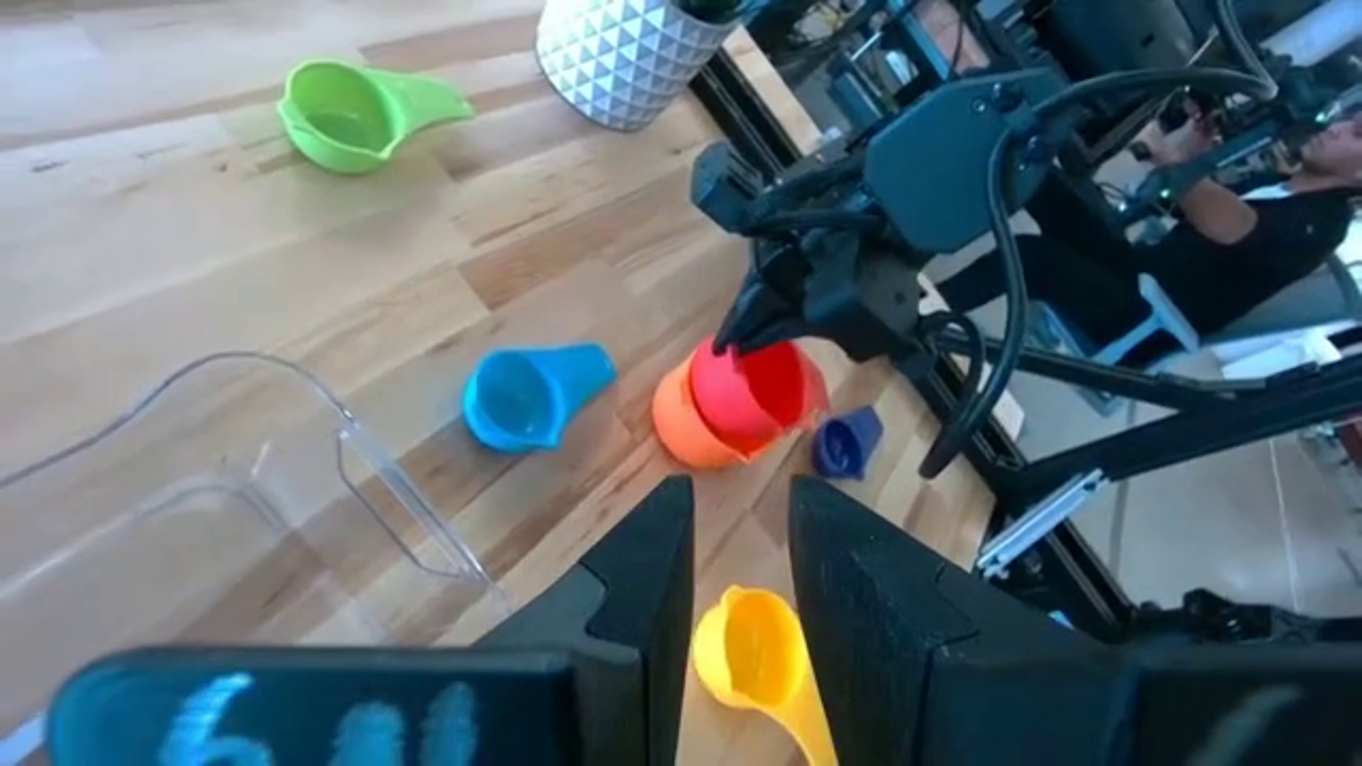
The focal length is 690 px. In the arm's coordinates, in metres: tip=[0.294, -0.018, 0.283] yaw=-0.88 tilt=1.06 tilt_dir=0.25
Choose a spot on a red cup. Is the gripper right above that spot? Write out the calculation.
Red cup: pixel (758, 390)
Going straight down, the gripper lands at: (310, 705)
Offset right in the picture: about 0.204 m
Offset up in the picture: about 0.201 m
Picture right, in the arm's axes = (cos(yaw), sin(yaw)) = (cos(-0.88), sin(-0.88)) = (0.637, -0.771)
Picture up, in the arm's axes = (-sin(yaw), cos(yaw)) = (0.771, 0.637)
Move = offset right * picture right + offset up * picture up = 0.204 * (0.637, -0.771) + 0.201 * (0.771, 0.637) = (0.285, -0.029) m
Target = tip + move = (0.294, -0.018) + (0.285, -0.029) = (0.579, -0.047) m
Distance to move = sqrt(0.285^2 + (-0.029)^2) = 0.286 m
Lined up (within 0.02 m)? 0.286 >= 0.02, so no
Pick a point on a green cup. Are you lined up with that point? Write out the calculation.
Green cup: pixel (352, 107)
Going straight down, the gripper lands at: (310, 705)
Offset right in the picture: about -0.074 m (as if seen from straight overhead; perspective puts the point's pixel right of the landing spot)
Offset up in the picture: about 0.342 m
Picture right, in the arm's axes = (cos(yaw), sin(yaw)) = (cos(-0.88), sin(-0.88)) = (0.637, -0.771)
Picture up, in the arm's axes = (-sin(yaw), cos(yaw)) = (0.771, 0.637)
Move = offset right * picture right + offset up * picture up = -0.074 * (0.637, -0.771) + 0.342 * (0.771, 0.637) = (0.217, 0.275) m
Target = tip + move = (0.294, -0.018) + (0.217, 0.275) = (0.511, 0.257) m
Distance to move = sqrt(0.217^2 + 0.275^2) = 0.350 m
Lined up (within 0.02 m)? 0.350 >= 0.02, so no
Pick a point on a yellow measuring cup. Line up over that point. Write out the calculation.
Yellow measuring cup: pixel (750, 650)
Going straight down, the gripper lands at: (310, 705)
Offset right in the picture: about 0.249 m
Offset up in the picture: about 0.052 m
Picture right, in the arm's axes = (cos(yaw), sin(yaw)) = (cos(-0.88), sin(-0.88)) = (0.637, -0.771)
Picture up, in the arm's axes = (-sin(yaw), cos(yaw)) = (0.771, 0.637)
Move = offset right * picture right + offset up * picture up = 0.249 * (0.637, -0.771) + 0.052 * (0.771, 0.637) = (0.199, -0.159) m
Target = tip + move = (0.294, -0.018) + (0.199, -0.159) = (0.493, -0.177) m
Distance to move = sqrt(0.199^2 + (-0.159)^2) = 0.255 m
Lined up before moving (within 0.02 m)? 0.255 >= 0.02, so no
